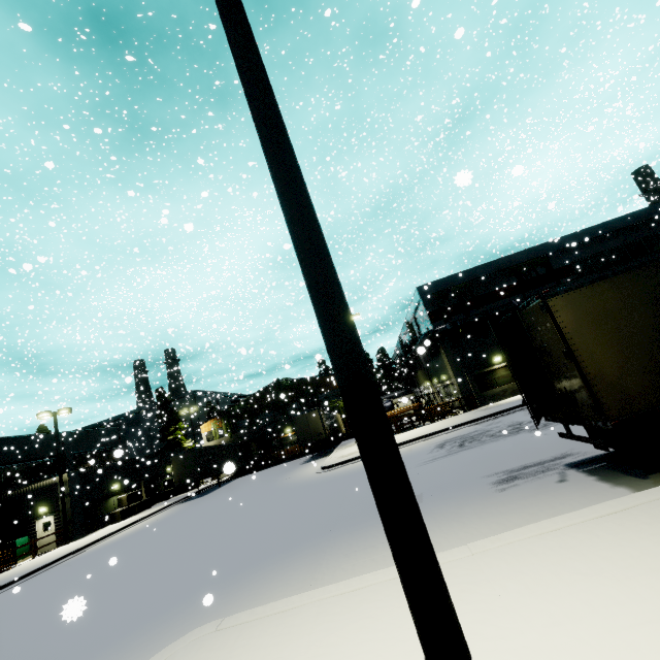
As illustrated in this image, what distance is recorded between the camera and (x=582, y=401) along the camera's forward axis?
6.65 metres

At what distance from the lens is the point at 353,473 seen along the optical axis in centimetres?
1662

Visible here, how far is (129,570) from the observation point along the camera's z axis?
12.1m

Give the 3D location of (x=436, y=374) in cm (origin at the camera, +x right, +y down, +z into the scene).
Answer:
(1090, 458, 3369)

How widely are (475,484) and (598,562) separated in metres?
5.38

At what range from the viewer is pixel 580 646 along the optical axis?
9.87ft

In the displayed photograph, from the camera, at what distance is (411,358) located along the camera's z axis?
36656 millimetres

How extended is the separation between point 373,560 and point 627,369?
613 centimetres

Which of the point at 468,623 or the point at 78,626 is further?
the point at 78,626

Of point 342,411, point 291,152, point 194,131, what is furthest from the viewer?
point 342,411

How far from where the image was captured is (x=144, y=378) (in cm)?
7325

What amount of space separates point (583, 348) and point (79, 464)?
152 feet

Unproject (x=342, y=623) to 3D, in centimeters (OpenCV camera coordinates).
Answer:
(17, 396, 446)

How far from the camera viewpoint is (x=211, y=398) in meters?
71.2

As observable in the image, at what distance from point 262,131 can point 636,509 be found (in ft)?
22.6

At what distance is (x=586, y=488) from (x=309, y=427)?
2438 centimetres

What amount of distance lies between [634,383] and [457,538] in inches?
175

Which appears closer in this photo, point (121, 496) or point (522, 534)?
point (522, 534)

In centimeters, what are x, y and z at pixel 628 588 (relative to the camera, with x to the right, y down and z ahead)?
(313, 271, 346)

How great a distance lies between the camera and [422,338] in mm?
27875

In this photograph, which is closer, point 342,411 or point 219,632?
point 219,632

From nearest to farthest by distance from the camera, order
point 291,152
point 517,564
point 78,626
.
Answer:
point 291,152, point 517,564, point 78,626

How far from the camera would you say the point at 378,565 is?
20.8 ft
